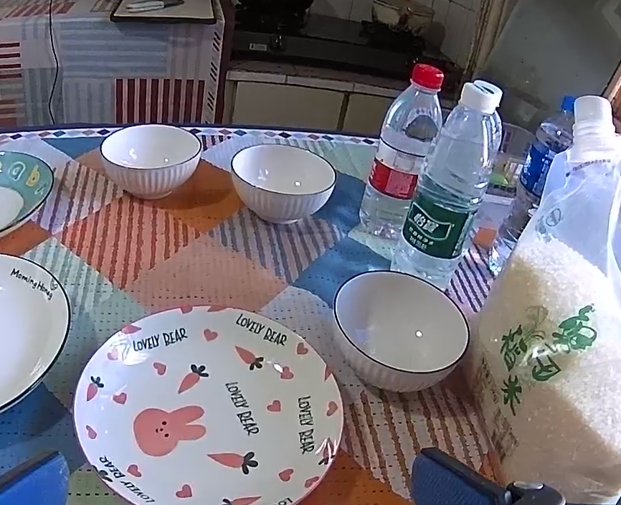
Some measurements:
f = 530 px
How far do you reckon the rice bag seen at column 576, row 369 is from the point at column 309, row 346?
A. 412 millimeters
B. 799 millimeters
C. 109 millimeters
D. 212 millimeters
D

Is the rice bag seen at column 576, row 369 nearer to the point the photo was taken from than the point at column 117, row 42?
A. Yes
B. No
A

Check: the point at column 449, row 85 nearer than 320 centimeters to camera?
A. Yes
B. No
A

